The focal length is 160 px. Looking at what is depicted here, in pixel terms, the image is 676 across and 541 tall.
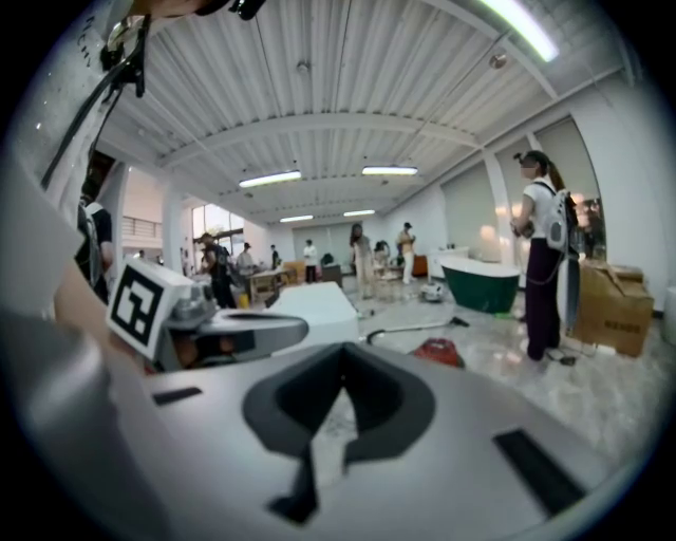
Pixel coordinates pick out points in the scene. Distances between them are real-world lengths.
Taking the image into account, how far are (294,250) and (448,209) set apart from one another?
5.898m

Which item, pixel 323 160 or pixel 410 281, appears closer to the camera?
pixel 323 160

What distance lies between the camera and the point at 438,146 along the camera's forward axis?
244.9 centimetres

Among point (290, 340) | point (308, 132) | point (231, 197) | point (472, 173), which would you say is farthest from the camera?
point (231, 197)

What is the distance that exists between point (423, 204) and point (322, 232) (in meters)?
4.100

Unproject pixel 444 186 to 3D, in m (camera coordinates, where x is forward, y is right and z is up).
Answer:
(3.500, 2.678, 2.102)

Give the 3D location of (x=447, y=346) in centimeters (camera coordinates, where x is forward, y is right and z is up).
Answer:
(66.0, 52.4, -39.9)

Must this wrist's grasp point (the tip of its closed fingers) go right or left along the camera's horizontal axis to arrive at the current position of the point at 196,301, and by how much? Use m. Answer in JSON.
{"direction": "left", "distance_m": 0.132}

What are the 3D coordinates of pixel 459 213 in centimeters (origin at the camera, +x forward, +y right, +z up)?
(320.4, 282.7, 125.9)

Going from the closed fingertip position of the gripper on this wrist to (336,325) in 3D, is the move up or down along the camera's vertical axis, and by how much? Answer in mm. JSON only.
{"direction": "down", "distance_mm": 317}

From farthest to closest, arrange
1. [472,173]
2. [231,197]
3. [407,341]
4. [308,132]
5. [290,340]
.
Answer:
[231,197] > [472,173] > [308,132] > [407,341] > [290,340]

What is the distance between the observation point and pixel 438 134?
6.240ft

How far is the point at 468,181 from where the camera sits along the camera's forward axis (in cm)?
273.6

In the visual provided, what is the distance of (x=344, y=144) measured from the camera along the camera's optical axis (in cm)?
244.8

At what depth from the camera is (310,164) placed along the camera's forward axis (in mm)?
2974

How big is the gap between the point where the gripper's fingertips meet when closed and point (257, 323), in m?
0.071

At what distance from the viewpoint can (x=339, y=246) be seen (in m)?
6.876

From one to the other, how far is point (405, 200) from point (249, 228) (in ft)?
21.503

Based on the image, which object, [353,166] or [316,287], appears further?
[353,166]

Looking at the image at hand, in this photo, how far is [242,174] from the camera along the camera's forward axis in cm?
280.6

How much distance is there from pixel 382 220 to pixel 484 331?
6.059 m

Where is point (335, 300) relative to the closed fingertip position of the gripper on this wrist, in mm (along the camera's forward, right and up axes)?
(1315, -56, -260)

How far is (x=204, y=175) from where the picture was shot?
95.69 inches

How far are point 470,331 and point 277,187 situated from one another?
4664mm

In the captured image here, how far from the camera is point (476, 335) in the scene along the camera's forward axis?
127.0 centimetres

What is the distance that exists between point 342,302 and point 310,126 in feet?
7.341
